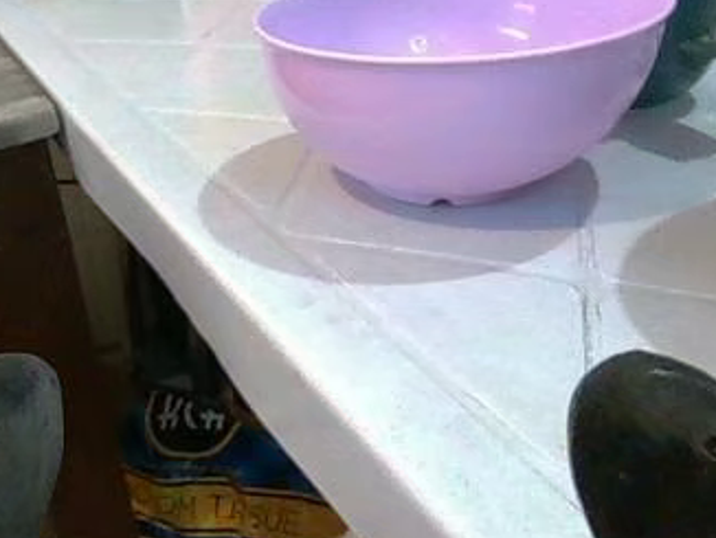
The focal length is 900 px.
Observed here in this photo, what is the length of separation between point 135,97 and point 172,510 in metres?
0.561

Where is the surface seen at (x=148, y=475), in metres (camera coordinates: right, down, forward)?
(-0.218, 0.214, 0.902)

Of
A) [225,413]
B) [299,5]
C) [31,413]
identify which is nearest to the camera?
[31,413]

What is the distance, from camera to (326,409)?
23.6cm

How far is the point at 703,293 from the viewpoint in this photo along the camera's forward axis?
267mm

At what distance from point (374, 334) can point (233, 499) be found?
66.8cm

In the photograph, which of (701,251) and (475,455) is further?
(701,251)

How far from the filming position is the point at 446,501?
194mm

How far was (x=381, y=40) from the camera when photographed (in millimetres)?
379

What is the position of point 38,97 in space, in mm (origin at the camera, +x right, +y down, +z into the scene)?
(-166, -89, 459)

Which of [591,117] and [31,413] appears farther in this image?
[591,117]

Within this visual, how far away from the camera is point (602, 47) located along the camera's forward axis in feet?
0.910

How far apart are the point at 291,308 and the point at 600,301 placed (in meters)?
0.089

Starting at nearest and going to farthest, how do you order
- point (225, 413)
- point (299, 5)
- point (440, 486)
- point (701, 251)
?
1. point (440, 486)
2. point (701, 251)
3. point (299, 5)
4. point (225, 413)

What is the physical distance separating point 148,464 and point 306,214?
660 millimetres

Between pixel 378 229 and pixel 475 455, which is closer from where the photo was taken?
pixel 475 455

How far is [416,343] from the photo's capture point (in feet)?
0.823

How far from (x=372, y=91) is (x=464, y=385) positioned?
0.323 ft

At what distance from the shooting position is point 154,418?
95.3 cm

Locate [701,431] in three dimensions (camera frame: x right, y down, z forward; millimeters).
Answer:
(29, 14, 78)

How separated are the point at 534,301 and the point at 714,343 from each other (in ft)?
0.159

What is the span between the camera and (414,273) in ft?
0.933

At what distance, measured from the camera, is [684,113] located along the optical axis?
0.381 m
